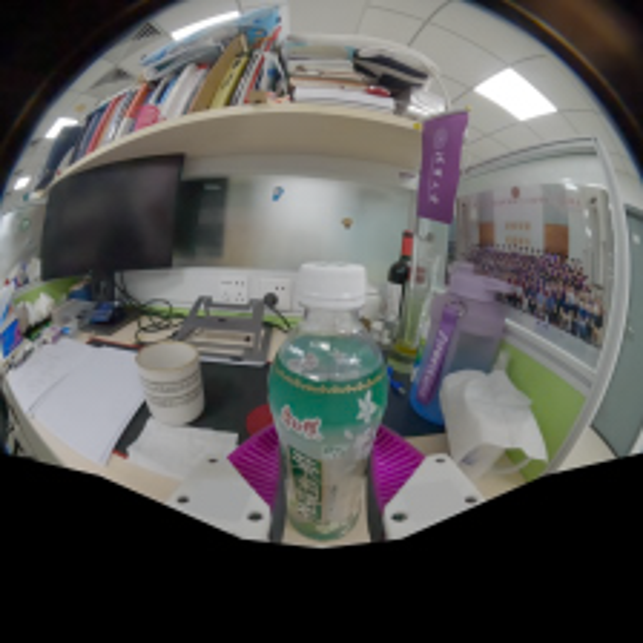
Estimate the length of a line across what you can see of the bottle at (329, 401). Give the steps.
Real span ≈ 4.7 cm
Endpoints: (271, 401), (386, 401)
Apparent span = 386 - 271 = 115 px
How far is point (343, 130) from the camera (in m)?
0.389
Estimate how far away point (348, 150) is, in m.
0.500
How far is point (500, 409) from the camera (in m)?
0.188
